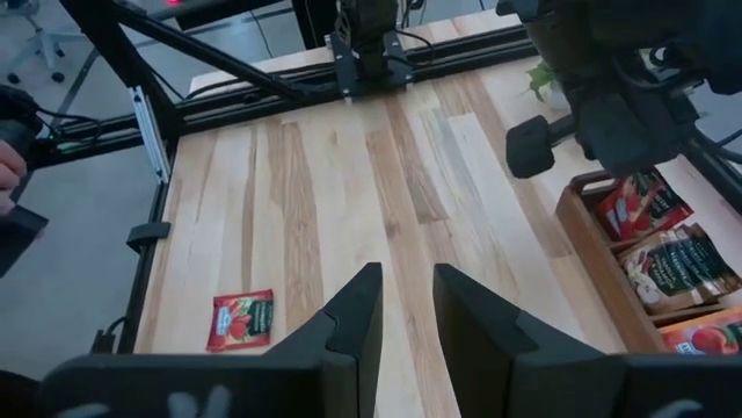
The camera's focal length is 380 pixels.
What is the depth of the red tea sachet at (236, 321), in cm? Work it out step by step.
Physical size ≈ 7.1 cm
Endpoints: (213, 324), (271, 317)
Size in the image = √((271 − 213)² + (324 − 317)²) = 58 px
Depth = focal length × physical size ÷ size in the image = 380 × 7.1 ÷ 58 = 46.5 cm
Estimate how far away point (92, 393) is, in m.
0.04
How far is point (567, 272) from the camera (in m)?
0.42
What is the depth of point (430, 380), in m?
0.37
